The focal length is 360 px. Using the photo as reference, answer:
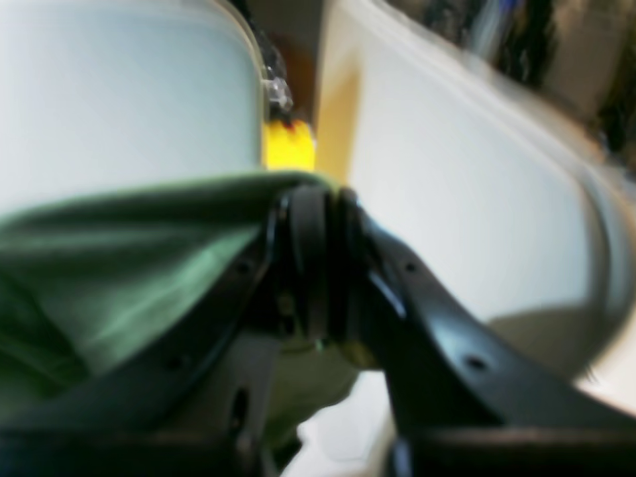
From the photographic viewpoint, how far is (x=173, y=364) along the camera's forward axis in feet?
0.196

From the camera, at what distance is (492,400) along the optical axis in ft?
0.160

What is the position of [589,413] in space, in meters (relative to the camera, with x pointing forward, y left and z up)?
(0.047, -0.036, -0.023)

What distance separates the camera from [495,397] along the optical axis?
4.9cm

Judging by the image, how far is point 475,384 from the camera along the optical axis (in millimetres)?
52

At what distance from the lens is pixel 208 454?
0.039 meters

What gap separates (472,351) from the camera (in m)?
0.059

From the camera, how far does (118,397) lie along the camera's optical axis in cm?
5.2

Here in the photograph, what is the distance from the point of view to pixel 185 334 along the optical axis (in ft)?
0.215

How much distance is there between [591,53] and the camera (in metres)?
2.489
